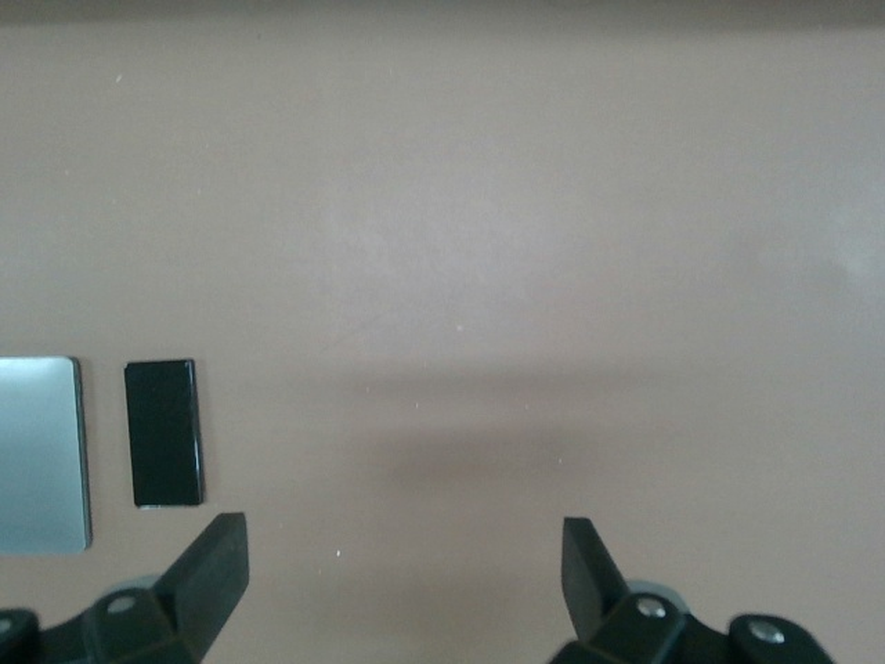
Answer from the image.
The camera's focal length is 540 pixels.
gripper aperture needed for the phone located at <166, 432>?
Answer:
Looks like 3.0 inches.
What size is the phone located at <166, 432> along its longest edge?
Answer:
Somewhere around 6.1 inches.
